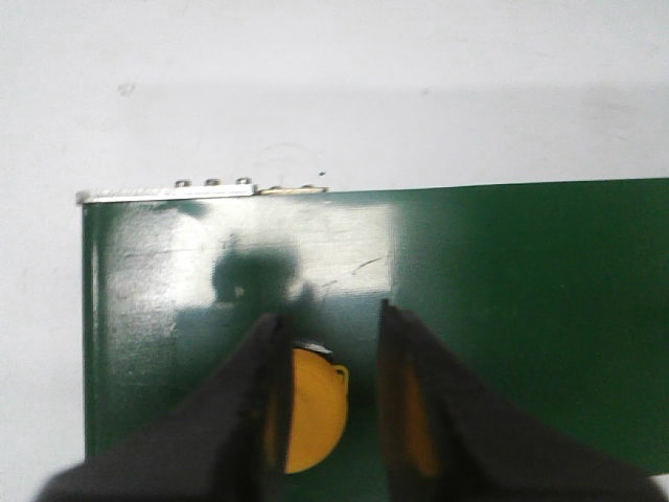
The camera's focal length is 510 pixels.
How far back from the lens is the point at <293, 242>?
9.4 in
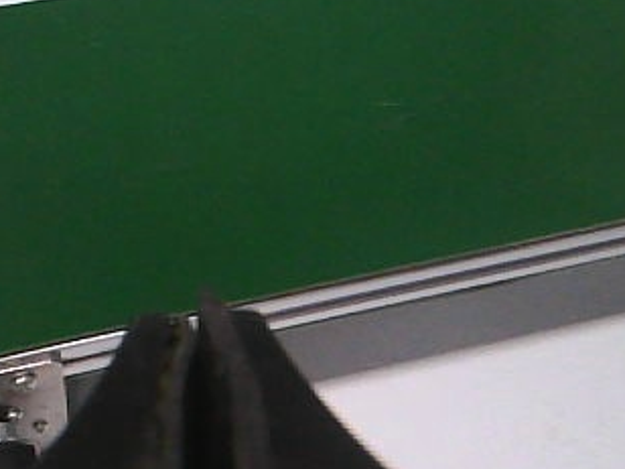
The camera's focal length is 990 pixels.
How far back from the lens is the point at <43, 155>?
13.3 in
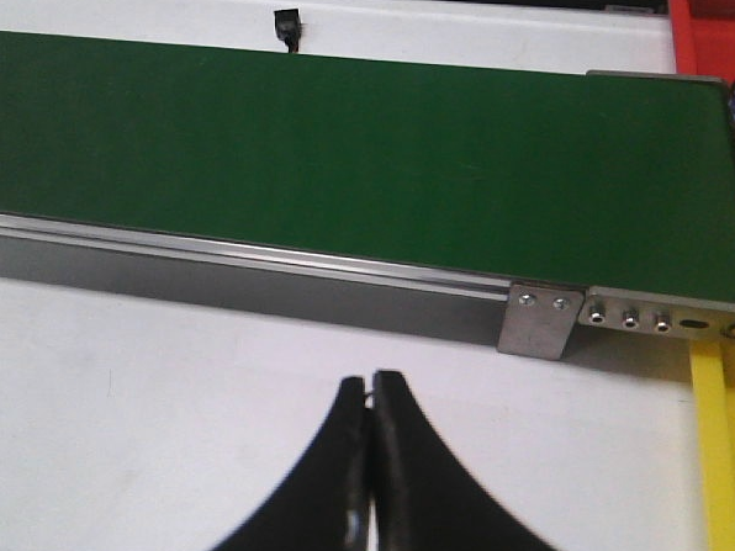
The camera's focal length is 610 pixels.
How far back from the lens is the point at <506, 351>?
13.2 in
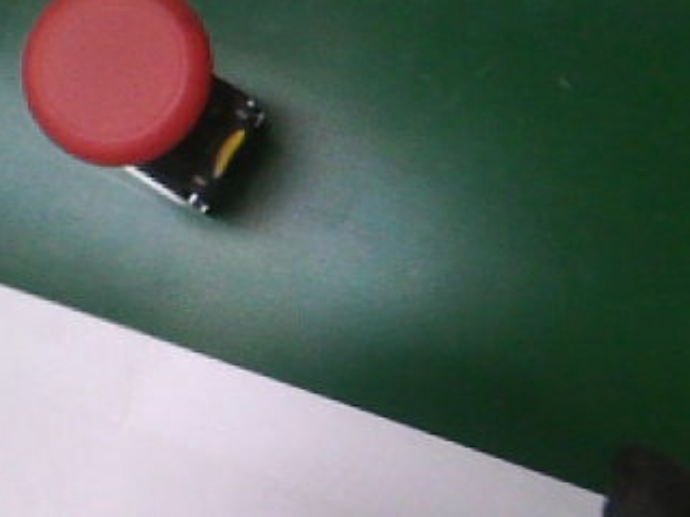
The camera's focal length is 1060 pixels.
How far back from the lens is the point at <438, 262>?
10.9 in
